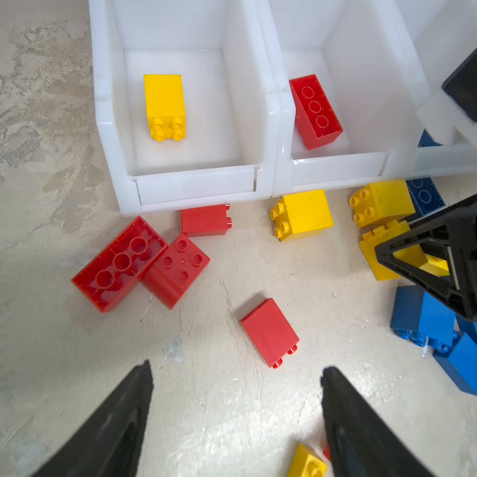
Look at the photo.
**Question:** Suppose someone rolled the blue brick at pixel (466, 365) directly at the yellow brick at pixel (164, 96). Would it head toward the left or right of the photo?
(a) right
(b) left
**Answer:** (b)

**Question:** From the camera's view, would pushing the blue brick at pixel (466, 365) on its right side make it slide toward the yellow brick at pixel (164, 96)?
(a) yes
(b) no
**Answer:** (a)

